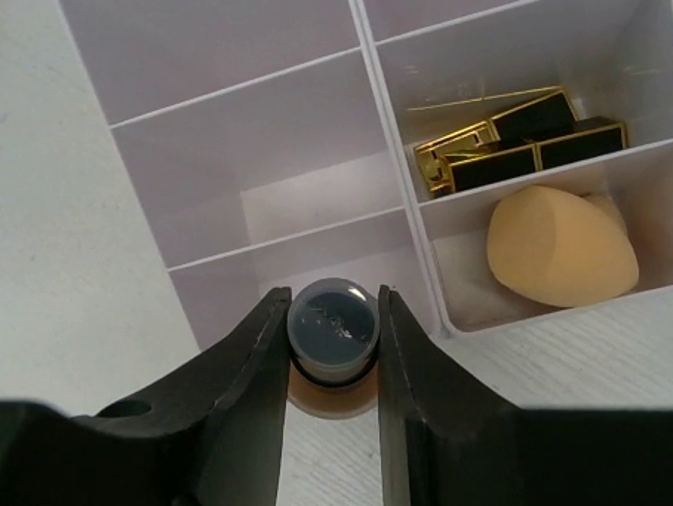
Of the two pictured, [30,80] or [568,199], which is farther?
[30,80]

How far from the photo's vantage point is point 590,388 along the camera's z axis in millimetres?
265

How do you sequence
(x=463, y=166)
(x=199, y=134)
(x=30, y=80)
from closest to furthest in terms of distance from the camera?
(x=199, y=134) → (x=463, y=166) → (x=30, y=80)

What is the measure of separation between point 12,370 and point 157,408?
12.04 inches

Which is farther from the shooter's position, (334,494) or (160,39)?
(334,494)

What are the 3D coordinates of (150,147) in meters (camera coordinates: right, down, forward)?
(-0.069, -0.039, 0.216)

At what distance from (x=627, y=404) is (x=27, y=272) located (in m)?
0.325

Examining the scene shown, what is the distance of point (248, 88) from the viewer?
19.5cm

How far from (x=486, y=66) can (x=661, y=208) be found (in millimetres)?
84

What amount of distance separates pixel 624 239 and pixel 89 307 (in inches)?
10.71

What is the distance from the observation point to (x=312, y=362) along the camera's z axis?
12.6cm

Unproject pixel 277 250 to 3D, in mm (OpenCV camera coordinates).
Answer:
(-21, -1, 216)

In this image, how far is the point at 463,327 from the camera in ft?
0.910

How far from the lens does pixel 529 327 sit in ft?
0.898

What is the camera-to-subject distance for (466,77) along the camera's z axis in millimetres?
223

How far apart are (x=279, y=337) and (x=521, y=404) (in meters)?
0.190

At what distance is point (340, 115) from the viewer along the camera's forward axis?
0.230m

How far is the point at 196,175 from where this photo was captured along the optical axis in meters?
0.248

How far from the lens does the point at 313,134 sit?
0.806ft

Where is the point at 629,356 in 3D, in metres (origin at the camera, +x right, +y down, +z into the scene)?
(0.135, 0.048, 0.262)

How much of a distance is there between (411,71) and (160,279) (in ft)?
0.603

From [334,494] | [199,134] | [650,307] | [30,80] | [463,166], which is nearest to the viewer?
[199,134]

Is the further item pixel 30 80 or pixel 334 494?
pixel 30 80
